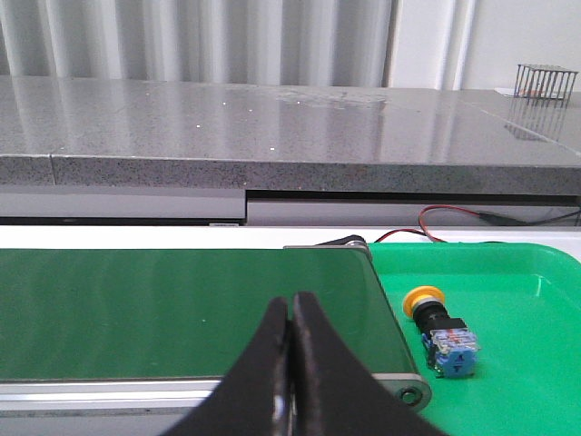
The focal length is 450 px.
Input: A box must be placed so both the green belt at <182, 308> and the button at <438, 329> are to its right in the image. Which one should it sit just beside, the green belt at <182, 308> or the button at <438, 329>?
Output: the green belt
Input: If something were placed exactly halfway between the button at <438, 329> and the green belt at <182, 308>, would it appear to the right of the button at <438, 329>?
Output: no
